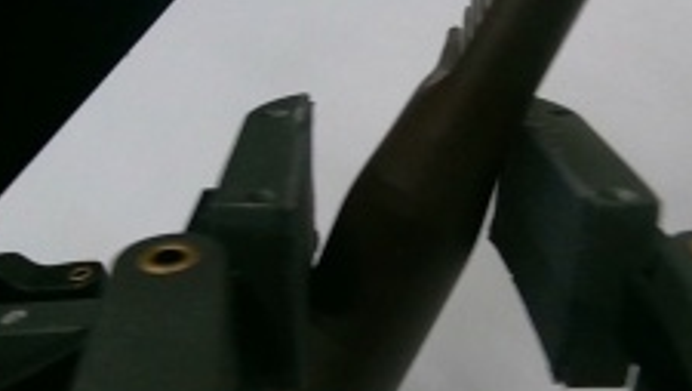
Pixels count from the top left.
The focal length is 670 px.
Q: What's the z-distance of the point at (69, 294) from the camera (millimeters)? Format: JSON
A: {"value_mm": 119}
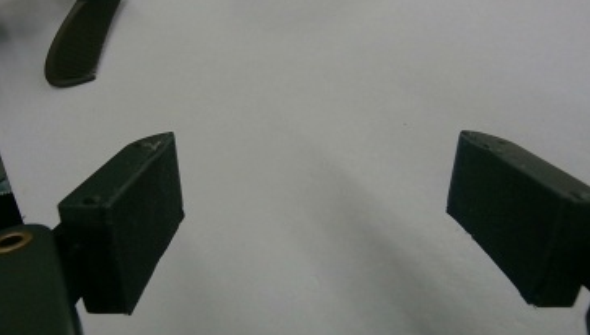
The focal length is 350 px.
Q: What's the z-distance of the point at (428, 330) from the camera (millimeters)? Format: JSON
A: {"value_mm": 130}
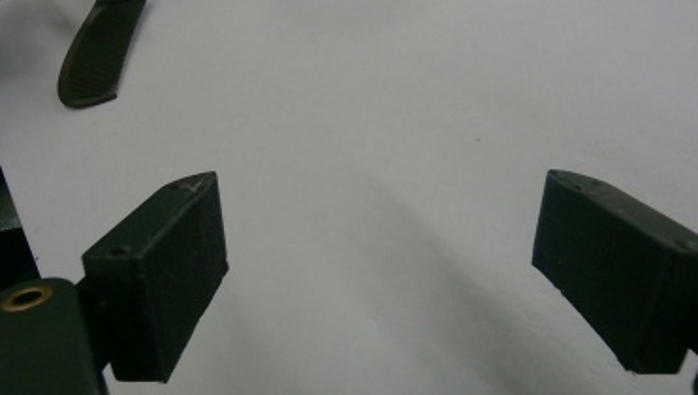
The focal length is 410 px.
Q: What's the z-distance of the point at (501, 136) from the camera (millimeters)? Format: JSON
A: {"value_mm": 174}
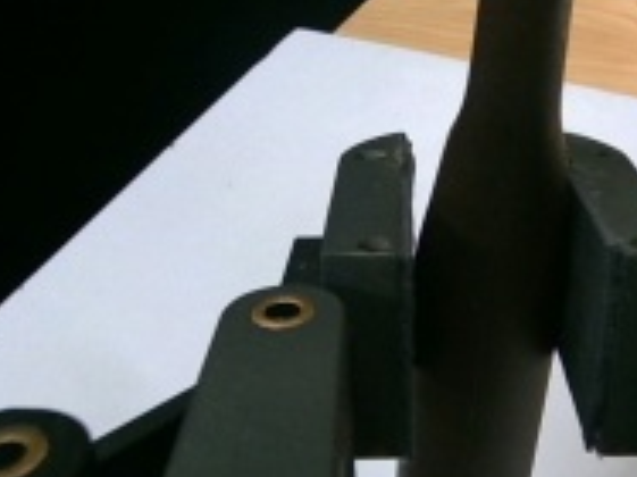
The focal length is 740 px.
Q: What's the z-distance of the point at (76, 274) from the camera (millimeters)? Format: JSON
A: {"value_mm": 447}
